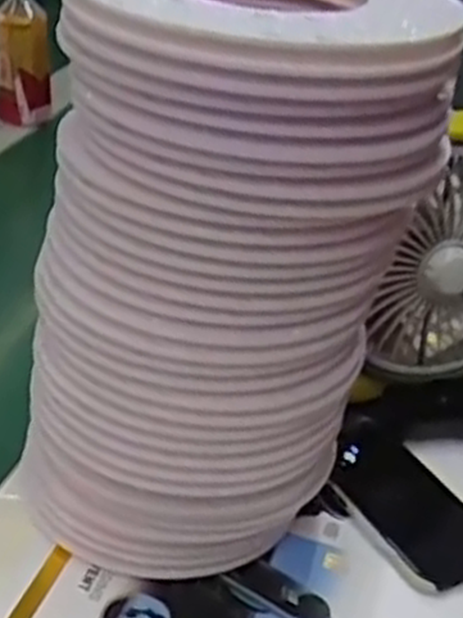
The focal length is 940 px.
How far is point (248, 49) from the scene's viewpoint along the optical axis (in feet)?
1.261

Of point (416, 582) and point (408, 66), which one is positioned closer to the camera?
point (408, 66)

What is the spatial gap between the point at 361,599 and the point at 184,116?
13.26 inches

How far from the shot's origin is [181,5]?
1.427ft

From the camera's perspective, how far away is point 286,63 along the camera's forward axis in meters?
0.386

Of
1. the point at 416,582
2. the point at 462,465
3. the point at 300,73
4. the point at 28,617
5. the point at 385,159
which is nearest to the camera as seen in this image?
the point at 300,73

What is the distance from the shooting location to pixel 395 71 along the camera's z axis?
0.409m

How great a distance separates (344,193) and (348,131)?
0.034 m

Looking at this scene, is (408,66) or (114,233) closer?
(408,66)

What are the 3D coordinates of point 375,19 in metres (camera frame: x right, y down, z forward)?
(0.082, -0.166, 0.554)

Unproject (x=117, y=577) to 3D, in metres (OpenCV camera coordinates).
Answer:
(-0.071, 0.167, 0.578)

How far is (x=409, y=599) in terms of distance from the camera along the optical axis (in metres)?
0.592

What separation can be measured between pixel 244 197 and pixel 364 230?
6.9cm

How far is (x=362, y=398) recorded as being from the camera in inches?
30.04

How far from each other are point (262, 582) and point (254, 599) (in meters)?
0.016

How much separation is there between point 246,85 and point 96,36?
7.7cm

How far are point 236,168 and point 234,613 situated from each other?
28.8 centimetres

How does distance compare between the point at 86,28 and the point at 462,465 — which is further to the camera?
the point at 462,465

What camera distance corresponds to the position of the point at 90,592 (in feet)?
1.873

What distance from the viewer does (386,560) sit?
619mm

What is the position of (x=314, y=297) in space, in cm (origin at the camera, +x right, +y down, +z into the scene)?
(4.3, -0.6, 49.0)

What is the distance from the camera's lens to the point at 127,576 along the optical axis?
22.82 inches

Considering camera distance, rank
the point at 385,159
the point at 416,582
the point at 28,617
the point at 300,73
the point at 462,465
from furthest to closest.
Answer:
1. the point at 462,465
2. the point at 416,582
3. the point at 28,617
4. the point at 385,159
5. the point at 300,73
